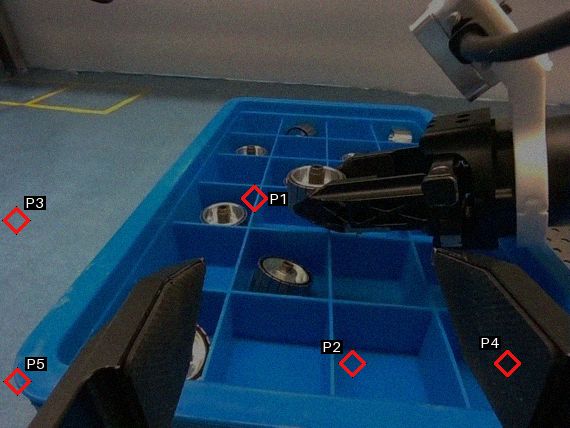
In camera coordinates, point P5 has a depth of 0.115 metres.
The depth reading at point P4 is 0.070 metres.
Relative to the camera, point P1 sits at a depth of 0.261 metres.
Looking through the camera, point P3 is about 0.281 metres away.
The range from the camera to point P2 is 0.183 metres.
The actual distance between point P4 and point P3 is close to 0.338 metres.
